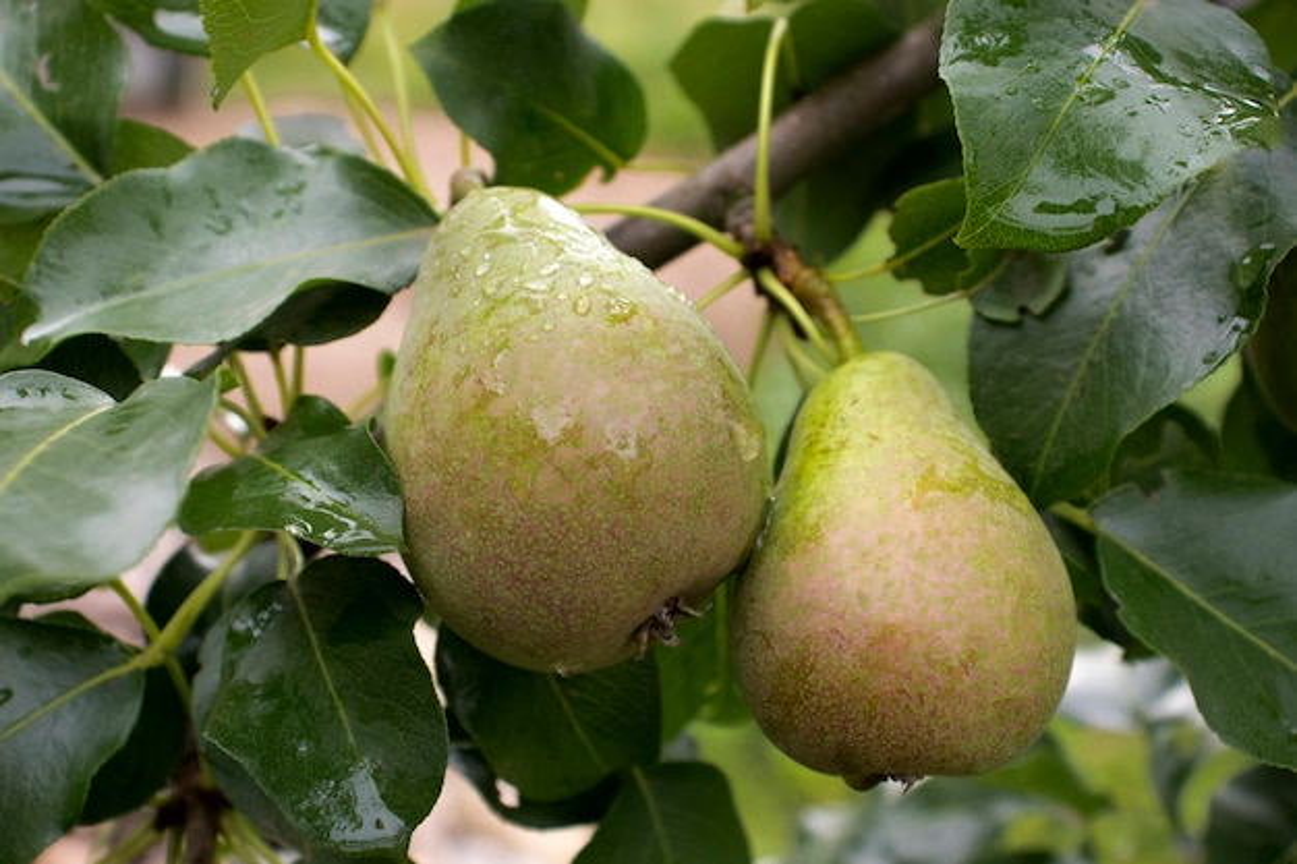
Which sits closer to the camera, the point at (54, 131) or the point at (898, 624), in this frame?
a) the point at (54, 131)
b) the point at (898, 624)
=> b)
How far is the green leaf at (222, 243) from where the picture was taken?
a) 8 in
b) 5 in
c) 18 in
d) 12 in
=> c)
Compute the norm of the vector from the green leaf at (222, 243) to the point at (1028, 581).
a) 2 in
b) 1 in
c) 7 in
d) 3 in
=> c)
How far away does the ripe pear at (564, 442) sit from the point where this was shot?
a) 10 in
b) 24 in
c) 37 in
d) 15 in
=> d)
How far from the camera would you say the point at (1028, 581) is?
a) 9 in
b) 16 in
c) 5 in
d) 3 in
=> b)
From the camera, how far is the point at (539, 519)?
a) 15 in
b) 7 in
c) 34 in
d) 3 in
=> a)
